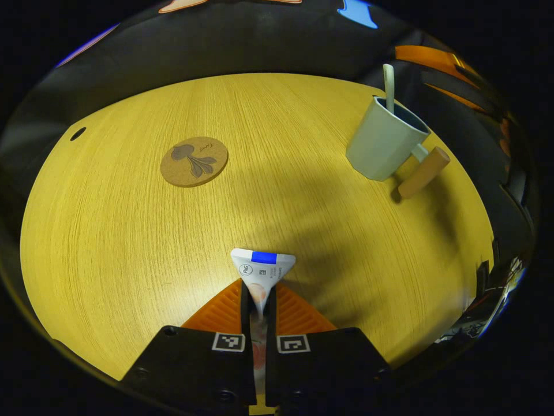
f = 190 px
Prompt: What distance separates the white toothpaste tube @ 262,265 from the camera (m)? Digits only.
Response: 0.129

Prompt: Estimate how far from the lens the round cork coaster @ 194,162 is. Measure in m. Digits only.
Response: 0.199

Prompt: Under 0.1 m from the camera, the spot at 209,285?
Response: nope

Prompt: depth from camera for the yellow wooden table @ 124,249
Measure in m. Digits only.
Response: 0.138

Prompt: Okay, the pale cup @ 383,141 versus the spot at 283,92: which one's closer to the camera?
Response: pale cup @ 383,141

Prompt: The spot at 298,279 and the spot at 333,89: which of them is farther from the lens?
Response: spot at 333,89

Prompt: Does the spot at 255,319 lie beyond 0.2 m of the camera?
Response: nope

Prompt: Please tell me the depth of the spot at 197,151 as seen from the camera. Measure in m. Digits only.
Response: 0.208

